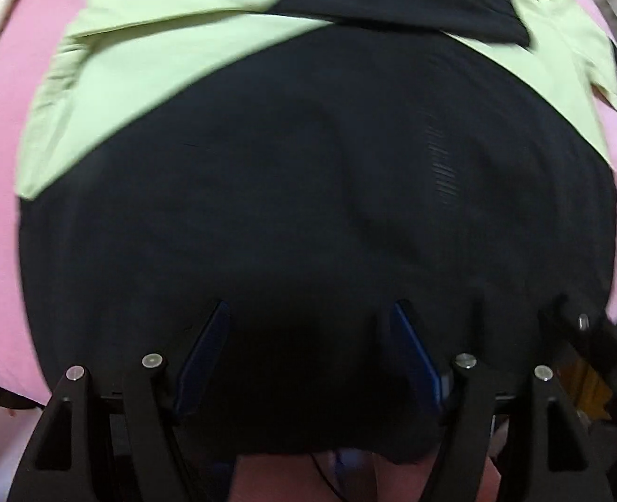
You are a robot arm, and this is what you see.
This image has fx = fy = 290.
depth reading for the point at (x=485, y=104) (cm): 15
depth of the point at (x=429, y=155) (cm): 13
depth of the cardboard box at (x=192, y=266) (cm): not in frame
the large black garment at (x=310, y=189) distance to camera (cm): 13
